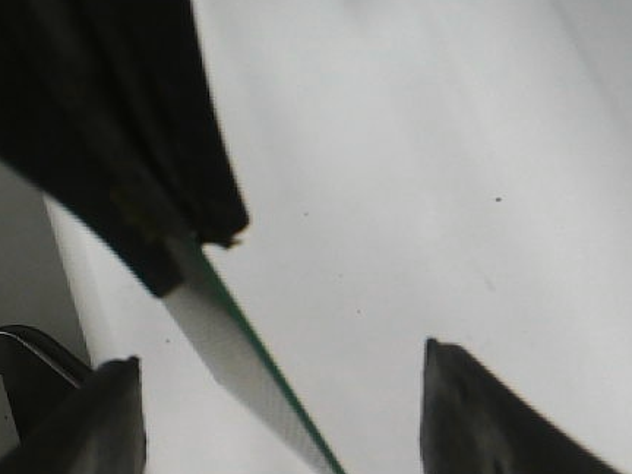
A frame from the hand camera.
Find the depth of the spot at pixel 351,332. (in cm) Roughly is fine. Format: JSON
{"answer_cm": 24}

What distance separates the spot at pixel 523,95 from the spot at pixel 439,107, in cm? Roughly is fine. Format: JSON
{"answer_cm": 3}

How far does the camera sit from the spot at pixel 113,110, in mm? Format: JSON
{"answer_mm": 78}

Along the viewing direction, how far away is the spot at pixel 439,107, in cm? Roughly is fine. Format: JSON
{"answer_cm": 26}

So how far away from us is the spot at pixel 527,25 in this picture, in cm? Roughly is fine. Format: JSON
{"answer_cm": 28}

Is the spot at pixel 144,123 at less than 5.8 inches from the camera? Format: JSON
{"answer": true}

